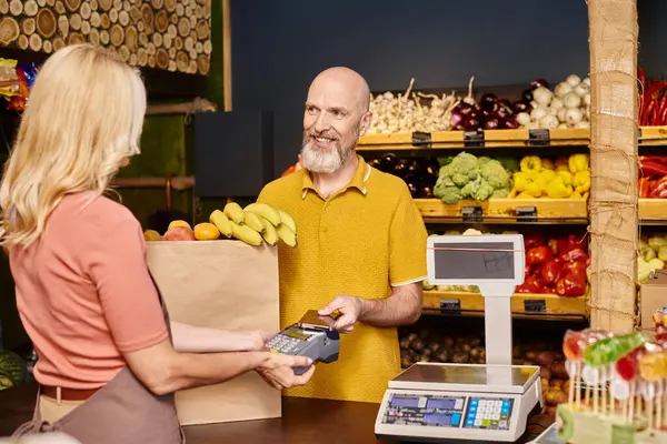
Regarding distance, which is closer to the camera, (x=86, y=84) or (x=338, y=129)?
(x=86, y=84)

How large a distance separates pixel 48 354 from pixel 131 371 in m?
0.18

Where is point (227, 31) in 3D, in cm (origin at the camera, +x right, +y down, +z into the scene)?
(-80, -143, 676)

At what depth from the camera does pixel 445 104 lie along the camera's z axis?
587 centimetres

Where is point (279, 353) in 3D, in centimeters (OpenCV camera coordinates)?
(-13, 32, 221)

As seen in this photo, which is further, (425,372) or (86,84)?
(425,372)

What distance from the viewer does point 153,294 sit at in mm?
1809

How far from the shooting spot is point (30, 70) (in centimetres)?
496

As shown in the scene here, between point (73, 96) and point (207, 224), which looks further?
point (207, 224)

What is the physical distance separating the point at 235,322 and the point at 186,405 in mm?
271

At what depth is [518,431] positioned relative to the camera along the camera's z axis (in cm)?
211

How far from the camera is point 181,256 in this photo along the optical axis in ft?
7.76

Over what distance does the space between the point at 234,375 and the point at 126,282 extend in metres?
0.39

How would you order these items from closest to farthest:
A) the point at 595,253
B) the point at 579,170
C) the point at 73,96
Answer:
the point at 73,96, the point at 595,253, the point at 579,170

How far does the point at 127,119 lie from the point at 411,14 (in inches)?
185

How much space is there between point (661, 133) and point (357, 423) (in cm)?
326

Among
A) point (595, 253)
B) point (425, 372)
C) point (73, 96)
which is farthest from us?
point (595, 253)

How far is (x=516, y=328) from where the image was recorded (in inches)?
229

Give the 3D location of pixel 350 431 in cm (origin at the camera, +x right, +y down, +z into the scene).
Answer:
(5, 55, 237)

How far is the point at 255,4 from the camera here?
671 centimetres

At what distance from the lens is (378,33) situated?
6.33 meters

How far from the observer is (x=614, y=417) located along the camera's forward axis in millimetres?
1742

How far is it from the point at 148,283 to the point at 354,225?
1338 millimetres
